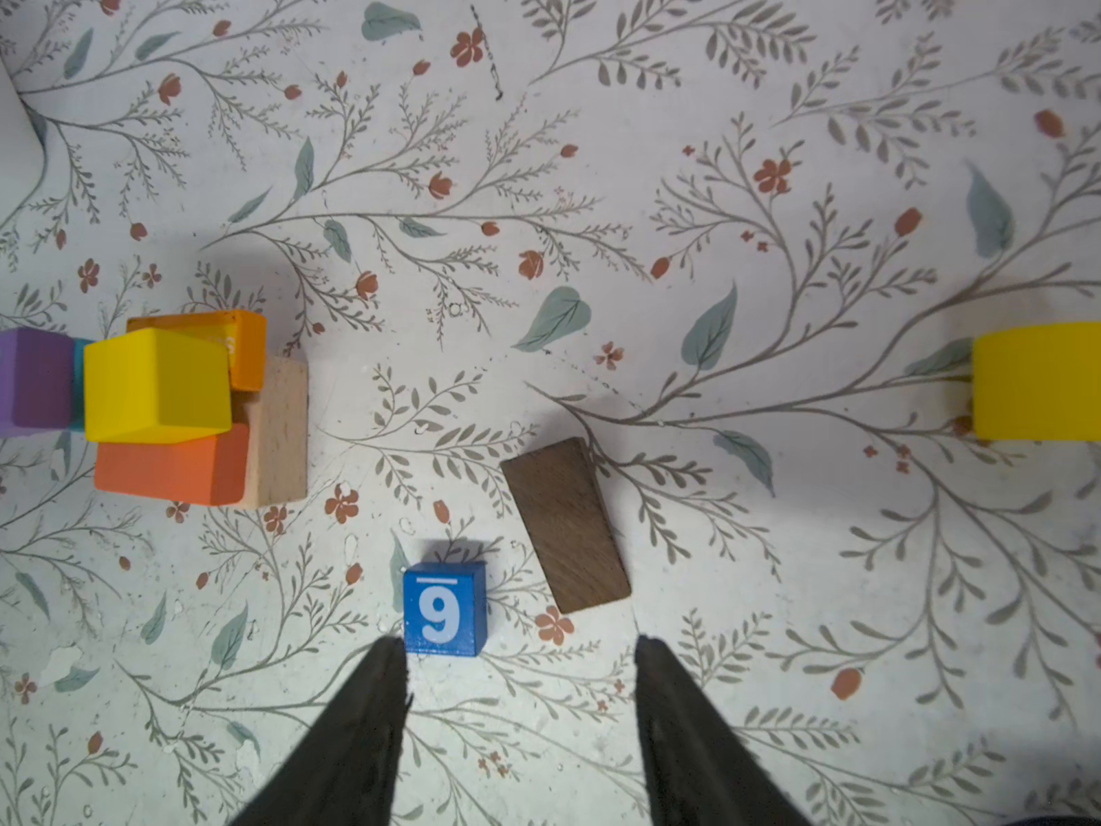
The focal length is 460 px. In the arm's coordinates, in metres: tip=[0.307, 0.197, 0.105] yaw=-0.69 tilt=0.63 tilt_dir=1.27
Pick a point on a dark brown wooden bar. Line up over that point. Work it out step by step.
Dark brown wooden bar: at (565, 525)
Where the gripper would land: (575, 568)
Error right in the picture ≈ -0.003 m
Error up in the picture ≈ 0.016 m
Picture right, in the arm's axes = (cos(yaw), sin(yaw)) = (cos(-0.69), sin(-0.69)) = (0.771, -0.637)
Picture up, in the arm's axes = (-sin(yaw), cos(yaw)) = (0.637, 0.771)
Move = error right × picture right + error up × picture up = -0.003 × (0.771, -0.637) + 0.016 × (0.637, 0.771) = (0.008, 0.014) m
Target = tip + move = (0.307, 0.197) + (0.008, 0.014) = (0.315, 0.211) m
Length of the move = √(0.008² + 0.014²) = 0.016 m
Already lined up (within 0.02 m)? 0.016 < 0.02, so yes
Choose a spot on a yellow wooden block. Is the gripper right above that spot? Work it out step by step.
Yellow wooden block: at (1049, 379)
Where the gripper would land: (575, 568)
Error right in the picture ≈ 0.138 m
Error up in the picture ≈ 0.059 m
Picture right, in the arm's axes = (cos(yaw), sin(yaw)) = (cos(-0.69), sin(-0.69)) = (0.771, -0.637)
Picture up, in the arm's axes = (-sin(yaw), cos(yaw)) = (0.637, 0.771)
Move = error right × picture right + error up × picture up = 0.138 × (0.771, -0.637) + 0.059 × (0.637, 0.771) = (0.144, -0.042) m
Target = tip + move = (0.307, 0.197) + (0.144, -0.042) = (0.451, 0.155) m
Length of the move = √(0.144² + (-0.042)²) = 0.150 m
Lined up (within 0.02 m)? 0.150 ≥ 0.02, so no
